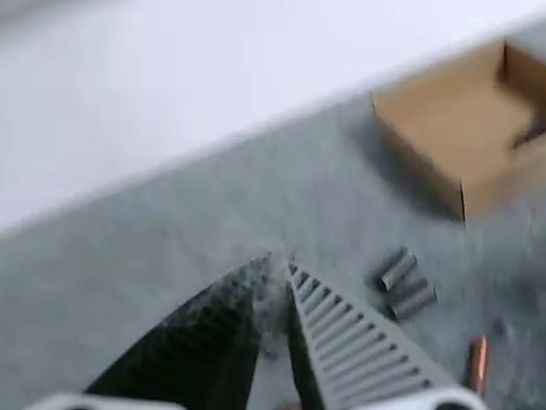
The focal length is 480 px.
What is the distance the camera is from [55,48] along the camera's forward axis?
1.575ft

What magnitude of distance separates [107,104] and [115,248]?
15.5 cm

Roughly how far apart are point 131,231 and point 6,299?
0.144 metres

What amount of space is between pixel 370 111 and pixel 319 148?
7.8cm

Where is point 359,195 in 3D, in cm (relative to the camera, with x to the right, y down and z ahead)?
(8.3, -0.9, 45.9)

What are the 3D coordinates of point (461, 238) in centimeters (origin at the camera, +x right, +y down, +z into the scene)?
(15.3, 2.7, 38.8)

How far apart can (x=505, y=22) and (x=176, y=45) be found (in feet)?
1.290

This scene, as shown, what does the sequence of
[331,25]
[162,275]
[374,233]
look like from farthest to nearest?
[331,25], [162,275], [374,233]

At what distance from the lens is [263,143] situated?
0.569m

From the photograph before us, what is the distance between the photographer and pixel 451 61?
0.472 metres

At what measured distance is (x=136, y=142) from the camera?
1.859 ft

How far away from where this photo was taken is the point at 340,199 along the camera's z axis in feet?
1.523

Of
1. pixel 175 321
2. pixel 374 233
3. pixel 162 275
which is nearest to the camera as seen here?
pixel 175 321

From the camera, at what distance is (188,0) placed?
478 mm

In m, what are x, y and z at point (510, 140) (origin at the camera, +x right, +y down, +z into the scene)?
(0.222, -0.061, 0.442)

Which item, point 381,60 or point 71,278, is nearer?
point 71,278

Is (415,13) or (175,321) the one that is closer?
(175,321)

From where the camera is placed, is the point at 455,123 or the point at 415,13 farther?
the point at 415,13

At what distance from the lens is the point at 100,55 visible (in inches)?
19.44

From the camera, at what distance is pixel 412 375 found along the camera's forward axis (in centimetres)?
8.5

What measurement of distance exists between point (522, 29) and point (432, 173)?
290mm

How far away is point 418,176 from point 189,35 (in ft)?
0.896

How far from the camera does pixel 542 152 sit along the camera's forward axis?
367 mm
